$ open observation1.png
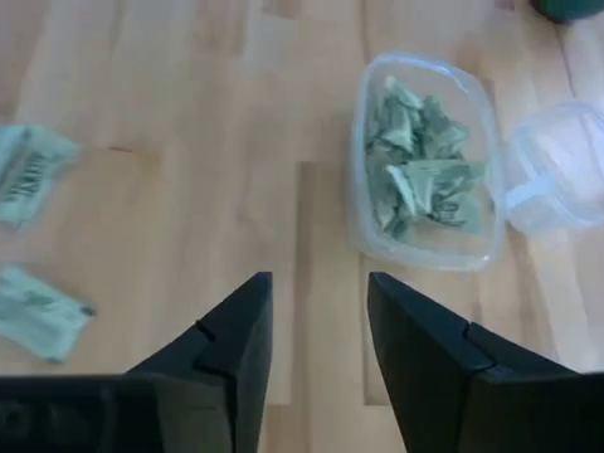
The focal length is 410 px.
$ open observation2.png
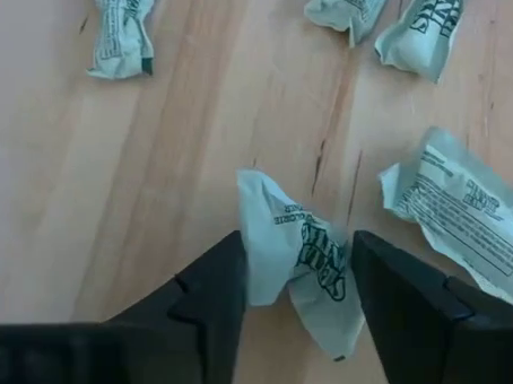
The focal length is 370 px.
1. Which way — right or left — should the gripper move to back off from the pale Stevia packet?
left
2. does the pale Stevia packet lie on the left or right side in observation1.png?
left
